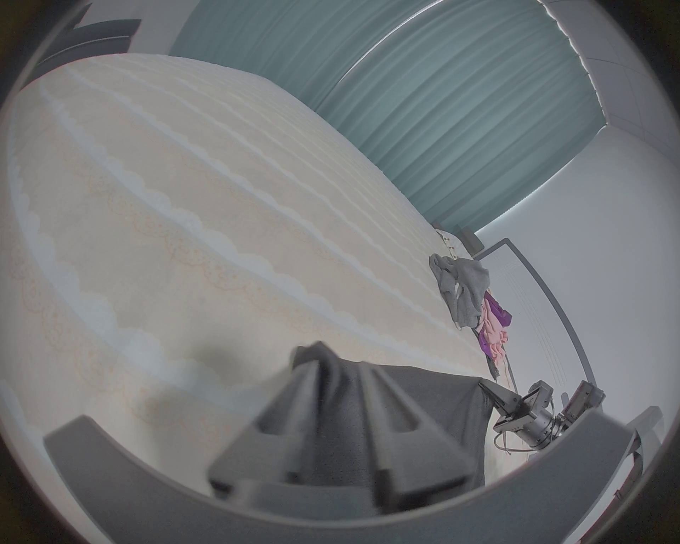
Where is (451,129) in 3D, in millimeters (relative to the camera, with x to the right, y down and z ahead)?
(806, -1029, 979)

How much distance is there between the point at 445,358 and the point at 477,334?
14.96 inches

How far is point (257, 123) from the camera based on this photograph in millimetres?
240

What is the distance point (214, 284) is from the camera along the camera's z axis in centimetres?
9.3

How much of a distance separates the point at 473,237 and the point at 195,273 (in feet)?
6.16

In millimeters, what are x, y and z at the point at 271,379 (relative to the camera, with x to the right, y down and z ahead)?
(-36, 57, 87)

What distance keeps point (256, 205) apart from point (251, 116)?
24.8 centimetres

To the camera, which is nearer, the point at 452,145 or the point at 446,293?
the point at 446,293

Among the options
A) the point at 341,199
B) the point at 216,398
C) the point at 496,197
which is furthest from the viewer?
the point at 496,197

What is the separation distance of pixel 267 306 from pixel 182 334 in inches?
2.01

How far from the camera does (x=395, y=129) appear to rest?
1065mm

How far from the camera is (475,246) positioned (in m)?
1.36

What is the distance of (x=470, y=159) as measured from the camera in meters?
1.09

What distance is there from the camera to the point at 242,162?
0.16 meters

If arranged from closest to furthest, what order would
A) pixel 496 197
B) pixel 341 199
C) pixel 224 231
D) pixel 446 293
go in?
pixel 224 231, pixel 341 199, pixel 446 293, pixel 496 197

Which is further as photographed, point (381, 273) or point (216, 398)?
point (381, 273)

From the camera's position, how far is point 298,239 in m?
0.16

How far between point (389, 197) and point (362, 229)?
0.43 metres

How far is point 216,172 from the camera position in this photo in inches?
5.23

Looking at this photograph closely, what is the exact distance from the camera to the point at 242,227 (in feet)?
0.41

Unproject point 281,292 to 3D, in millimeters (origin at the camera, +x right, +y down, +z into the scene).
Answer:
(-39, 14, 122)

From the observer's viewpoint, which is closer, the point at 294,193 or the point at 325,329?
the point at 325,329

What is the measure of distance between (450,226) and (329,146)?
1.53 m
